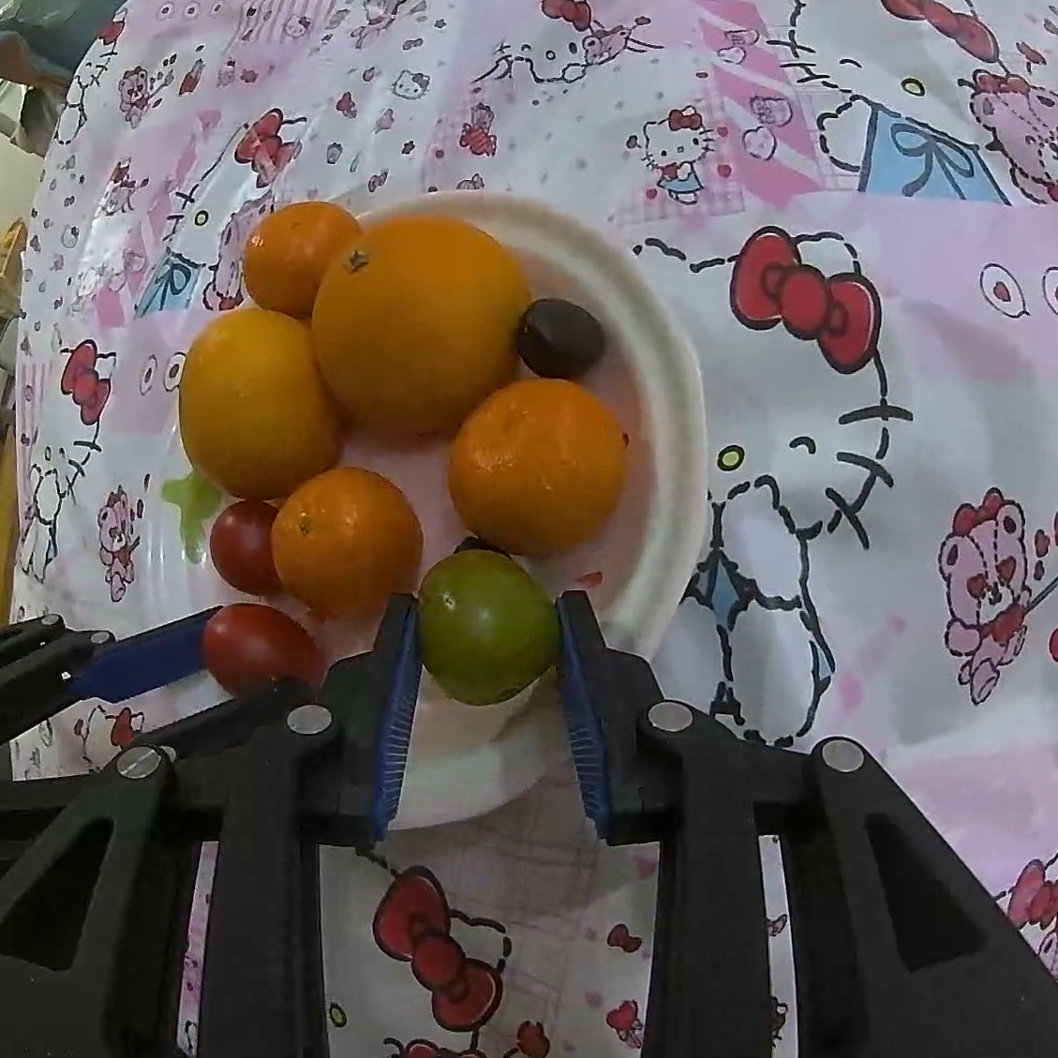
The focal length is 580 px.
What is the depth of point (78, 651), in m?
0.141
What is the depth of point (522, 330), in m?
0.147
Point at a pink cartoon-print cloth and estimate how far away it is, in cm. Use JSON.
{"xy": [931, 308], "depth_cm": 10.8}
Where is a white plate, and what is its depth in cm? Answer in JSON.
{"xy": [678, 402], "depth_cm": 12.6}
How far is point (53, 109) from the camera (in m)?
0.504
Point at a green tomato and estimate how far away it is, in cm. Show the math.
Pixel: (487, 627)
Endpoints: (433, 565), (530, 686)
Apparent size = sqrt((530 - 433)^2 + (686 - 565)^2) = 155 px
Physical size: about 3.2 cm
Distance = focal length * physical size / apparent size = 580 * 3.2 / 155 = 12.0 cm
